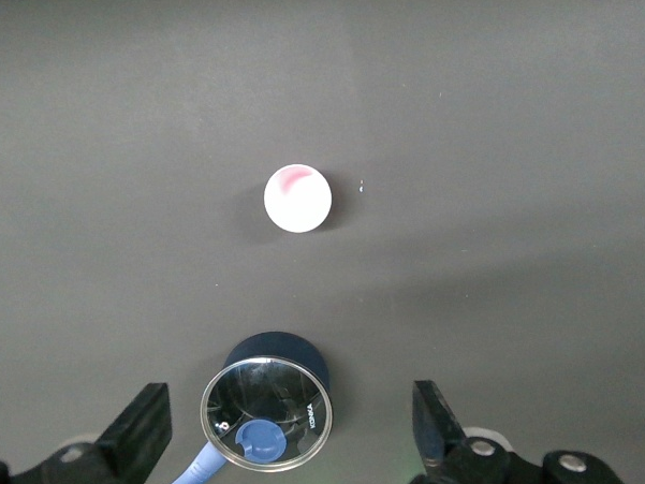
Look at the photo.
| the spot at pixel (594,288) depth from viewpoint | 57.0 cm |
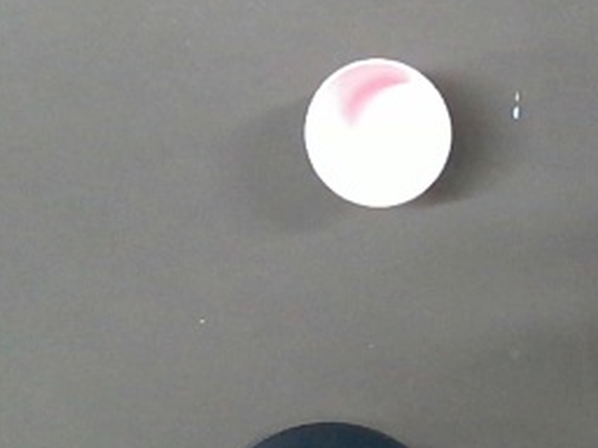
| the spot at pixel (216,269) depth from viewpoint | 58.4 cm |
